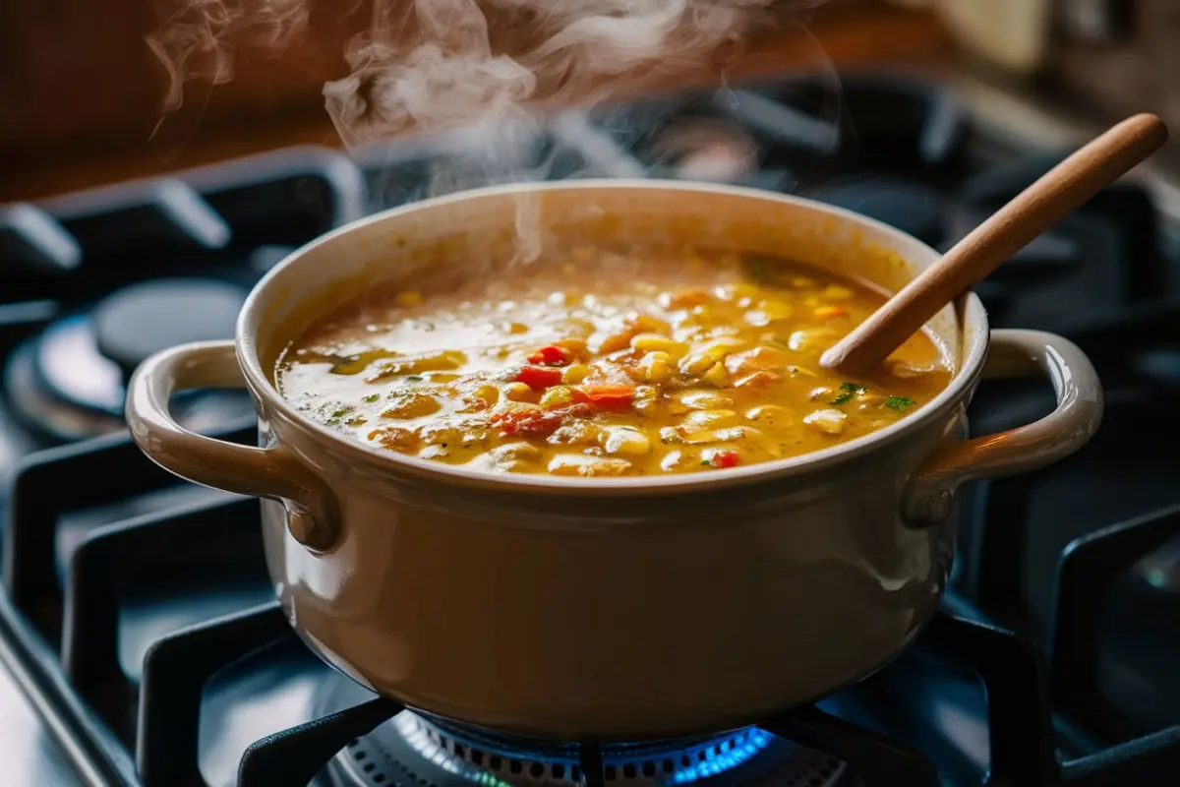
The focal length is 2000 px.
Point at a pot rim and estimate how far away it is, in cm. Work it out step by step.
Position in the image: (618, 485)
Edges: (240, 361), (983, 361)
Apparent size = 983 - 240 = 743 px
Actual size ~ 21.7 cm
Depth = focal length * actual size / apparent size = 2000 * 21.7 / 743 = 58.4 cm
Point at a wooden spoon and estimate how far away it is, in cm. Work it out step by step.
Position in the image: (997, 242)
Edges: (827, 367), (1157, 119)
Apparent size = sqrt((1157 - 827)**2 + (367 - 119)**2) = 413 px
Actual size ~ 14.0 cm
Depth = focal length * actual size / apparent size = 2000 * 14.0 / 413 = 67.8 cm
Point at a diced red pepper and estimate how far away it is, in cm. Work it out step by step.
Position in the image: (535, 420)
Edges: (492, 422), (585, 413)
Apparent size = sqrt((585 - 492)**2 + (422 - 413)**2) = 93 px
Actual size ~ 3.2 cm
Depth = focal length * actual size / apparent size = 2000 * 3.2 / 93 = 68.8 cm
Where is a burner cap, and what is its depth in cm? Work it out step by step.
Position in the image: (163, 318)
Edges: (94, 335), (244, 297)
Apparent size = sqrt((244 - 94)**2 + (335 - 297)**2) = 155 px
Actual size ~ 7.1 cm
Depth = focal length * actual size / apparent size = 2000 * 7.1 / 155 = 91.6 cm
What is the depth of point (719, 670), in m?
0.597
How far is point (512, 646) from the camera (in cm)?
59.4
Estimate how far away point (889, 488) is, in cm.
60.4
